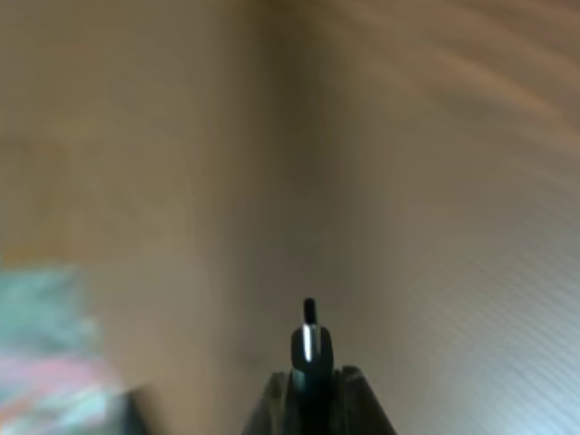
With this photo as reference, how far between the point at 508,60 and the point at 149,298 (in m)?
0.376

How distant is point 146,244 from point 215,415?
169 mm

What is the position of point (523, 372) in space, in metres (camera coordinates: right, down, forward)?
(0.086, 0.057, 0.184)

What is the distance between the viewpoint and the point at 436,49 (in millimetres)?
208

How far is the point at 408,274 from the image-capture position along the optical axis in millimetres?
225

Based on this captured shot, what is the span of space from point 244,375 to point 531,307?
21.4 cm

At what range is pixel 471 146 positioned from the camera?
19.7 centimetres

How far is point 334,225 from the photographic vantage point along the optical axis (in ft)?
0.864

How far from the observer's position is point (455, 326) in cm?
20.7

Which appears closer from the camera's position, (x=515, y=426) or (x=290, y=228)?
(x=515, y=426)

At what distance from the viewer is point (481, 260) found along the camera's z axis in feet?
0.645

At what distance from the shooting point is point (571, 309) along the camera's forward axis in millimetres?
170

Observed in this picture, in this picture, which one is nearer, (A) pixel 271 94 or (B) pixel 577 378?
(B) pixel 577 378

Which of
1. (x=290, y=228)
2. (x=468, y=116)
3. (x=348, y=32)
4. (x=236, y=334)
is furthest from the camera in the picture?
(x=236, y=334)

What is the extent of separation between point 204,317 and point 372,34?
0.787 ft

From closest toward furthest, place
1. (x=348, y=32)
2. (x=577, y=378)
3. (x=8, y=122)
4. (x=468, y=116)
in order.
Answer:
(x=577, y=378)
(x=468, y=116)
(x=348, y=32)
(x=8, y=122)

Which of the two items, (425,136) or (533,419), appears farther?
(425,136)

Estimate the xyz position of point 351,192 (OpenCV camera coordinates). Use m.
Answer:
(0.030, -0.012, 0.251)

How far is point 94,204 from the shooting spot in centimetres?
58.8

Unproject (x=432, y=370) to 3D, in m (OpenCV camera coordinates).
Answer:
(0.061, 0.066, 0.218)

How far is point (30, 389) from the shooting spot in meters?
0.806

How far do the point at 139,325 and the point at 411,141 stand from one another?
1.199 feet

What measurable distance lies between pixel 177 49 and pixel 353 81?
198 mm
